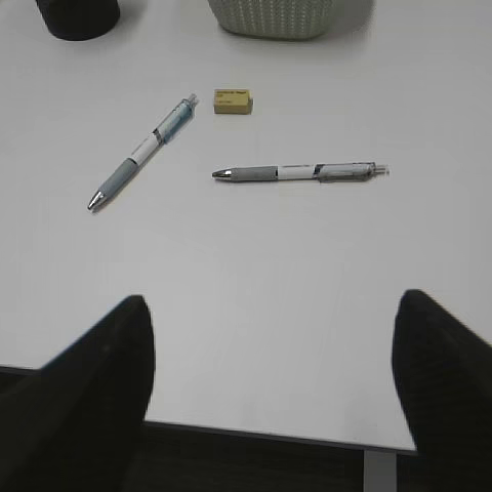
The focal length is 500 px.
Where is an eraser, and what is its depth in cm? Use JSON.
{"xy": [232, 101], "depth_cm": 45.6}
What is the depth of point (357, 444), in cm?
30.9
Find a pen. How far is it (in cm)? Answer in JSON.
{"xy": [177, 118], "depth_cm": 45.0}
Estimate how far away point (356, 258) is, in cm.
37.7
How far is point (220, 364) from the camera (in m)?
0.34
